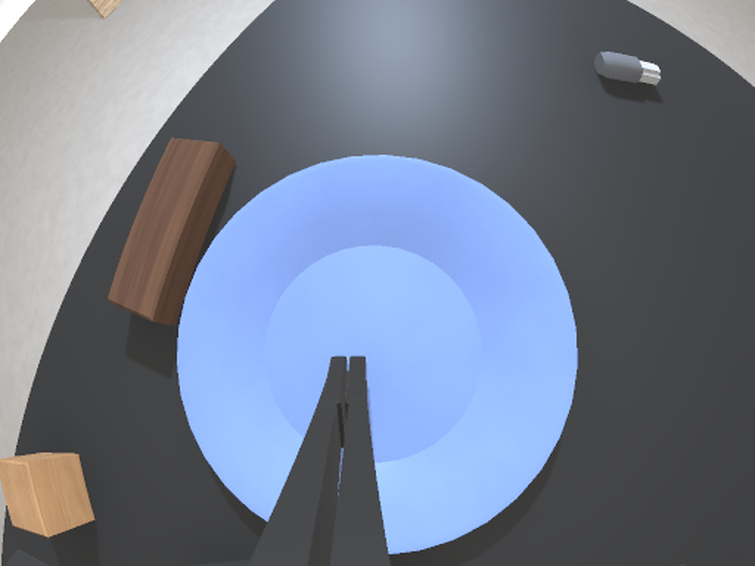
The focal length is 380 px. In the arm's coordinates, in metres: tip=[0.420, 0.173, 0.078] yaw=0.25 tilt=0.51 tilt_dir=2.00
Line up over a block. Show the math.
Block: at (170, 229)
Going straight down, the gripper lands at: (351, 376)
Error right in the image ≈ -0.077 m
Error up in the image ≈ 0.061 m
Image right, in the arm's axes = (cos(yaw), sin(yaw)) = (cos(0.25), sin(0.25)) = (0.969, 0.247)
Image up, in the arm's axes = (-sin(yaw), cos(yaw)) = (-0.247, 0.969)
Move = error right × image right + error up × image up = -0.077 × (0.969, 0.247) + 0.061 × (-0.247, 0.969) = (-0.090, 0.040) m
Target = tip + move = (0.420, 0.173) + (-0.090, 0.040) = (0.330, 0.213) m
Length of the move = √((-0.090)² + 0.040²) = 0.098 m
Lined up to begin with (within 0.02 m)? 0.098 ≥ 0.02, so no
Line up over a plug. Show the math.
Plug: at (625, 68)
Going straight down, the gripper lands at: (351, 376)
Error right in the image ≈ 0.151 m
Error up in the image ≈ 0.148 m
Image right, in the arm's axes = (cos(yaw), sin(yaw)) = (cos(0.25), sin(0.25)) = (0.969, 0.247)
Image up, in the arm's axes = (-sin(yaw), cos(yaw)) = (-0.247, 0.969)
Move = error right × image right + error up × image up = 0.151 × (0.969, 0.247) + 0.148 × (-0.247, 0.969) = (0.110, 0.181) m
Target = tip + move = (0.420, 0.173) + (0.110, 0.181) = (0.530, 0.354) m
Length of the move = √(0.110² + 0.181²) = 0.212 m
Lined up to begin with (within 0.02 m)? 0.212 ≥ 0.02, so no
